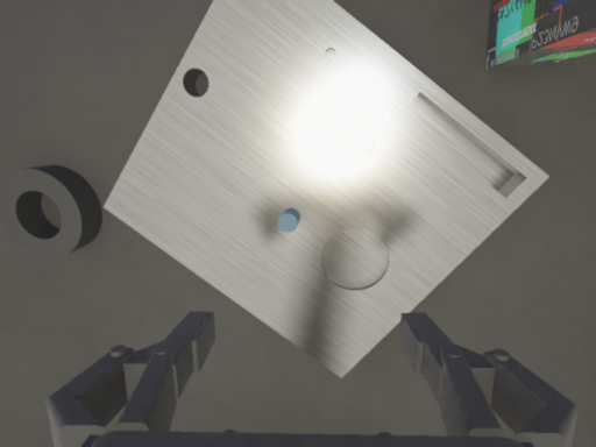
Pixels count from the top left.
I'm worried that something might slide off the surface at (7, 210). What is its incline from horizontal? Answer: Approximately 0 degrees.
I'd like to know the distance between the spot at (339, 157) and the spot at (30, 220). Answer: Approximately 20.8 cm.
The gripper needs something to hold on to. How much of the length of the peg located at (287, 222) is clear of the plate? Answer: Approximately 1.2 cm.
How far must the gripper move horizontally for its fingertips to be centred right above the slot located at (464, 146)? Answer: Approximately 10.3 cm.
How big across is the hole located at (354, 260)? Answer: Approximately 3.9 cm.
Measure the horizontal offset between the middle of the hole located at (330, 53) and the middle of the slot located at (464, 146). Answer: Approximately 8.2 cm.
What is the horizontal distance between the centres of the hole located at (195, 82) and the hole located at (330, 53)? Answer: Approximately 7.2 cm.
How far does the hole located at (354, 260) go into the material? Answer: Approximately 0.3 cm.
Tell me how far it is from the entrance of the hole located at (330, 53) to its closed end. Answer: Approximately 0.4 cm.
